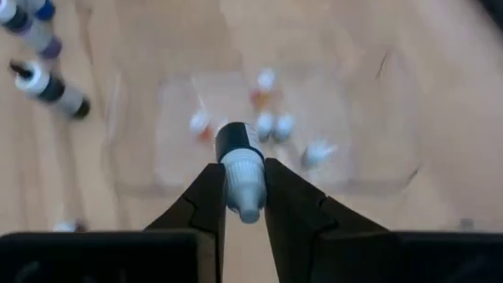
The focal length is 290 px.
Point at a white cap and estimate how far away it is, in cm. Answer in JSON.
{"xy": [266, 77], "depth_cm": 36.8}
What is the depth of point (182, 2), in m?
0.416
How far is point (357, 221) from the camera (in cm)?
6.1
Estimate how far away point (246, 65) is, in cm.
37.6
